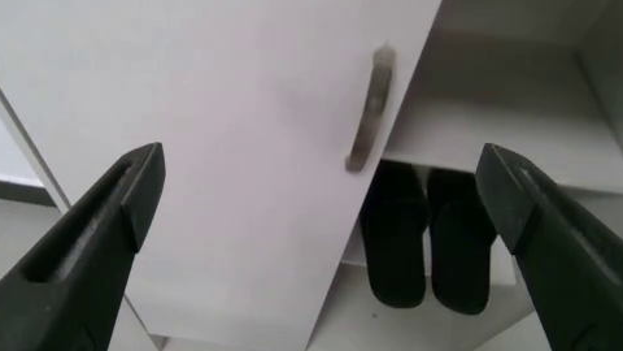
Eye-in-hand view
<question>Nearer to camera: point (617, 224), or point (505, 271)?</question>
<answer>Point (617, 224)</answer>
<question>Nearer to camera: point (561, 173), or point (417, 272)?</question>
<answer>Point (561, 173)</answer>
